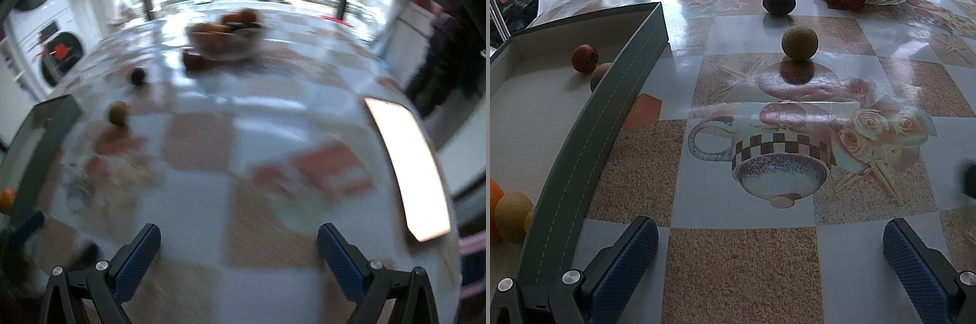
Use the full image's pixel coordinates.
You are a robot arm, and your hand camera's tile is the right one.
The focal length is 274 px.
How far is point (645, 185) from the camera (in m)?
0.125
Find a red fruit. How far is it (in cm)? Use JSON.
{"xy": [584, 57], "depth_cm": 16.6}
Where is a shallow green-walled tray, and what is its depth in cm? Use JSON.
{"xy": [622, 78], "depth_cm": 13.9}
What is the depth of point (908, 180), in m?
0.128
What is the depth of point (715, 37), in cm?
20.5
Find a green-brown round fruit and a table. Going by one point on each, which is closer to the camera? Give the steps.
Green-brown round fruit: pixel (798, 41), depth ≈ 17.1 cm
Table: pixel (751, 282), depth ≈ 10.0 cm
Depths: 10.0 < 17.1
Answer: table
